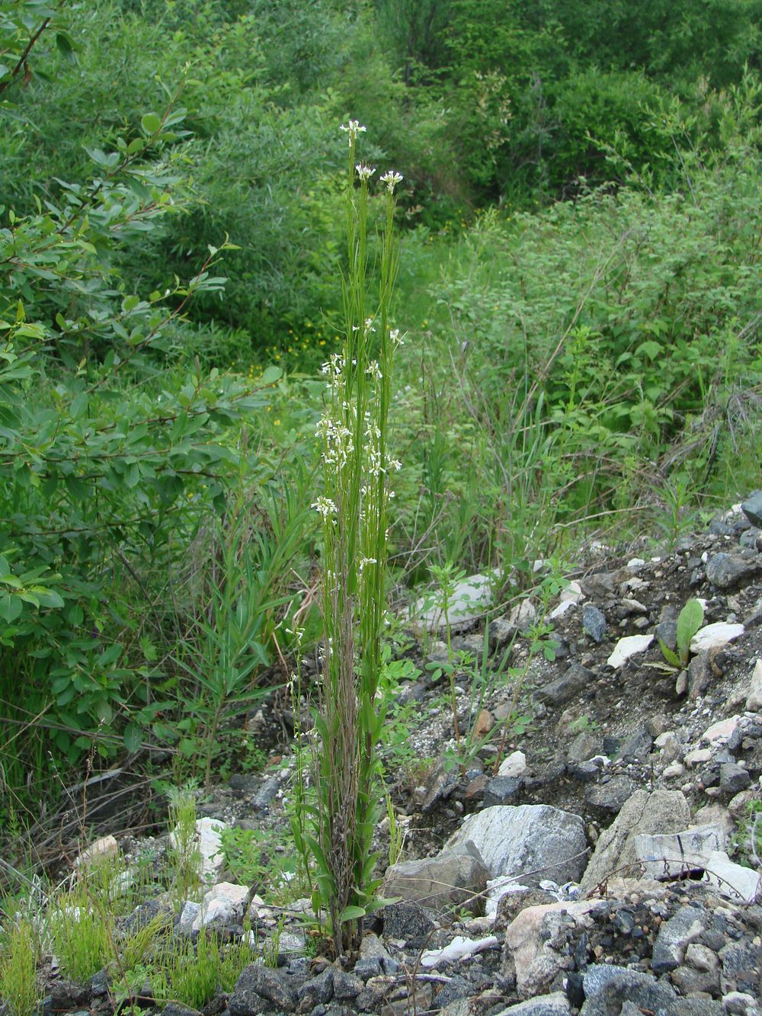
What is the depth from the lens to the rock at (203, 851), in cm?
307.0
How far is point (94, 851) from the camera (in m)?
2.95
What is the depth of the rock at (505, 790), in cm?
304.9
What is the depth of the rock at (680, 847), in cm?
235.7
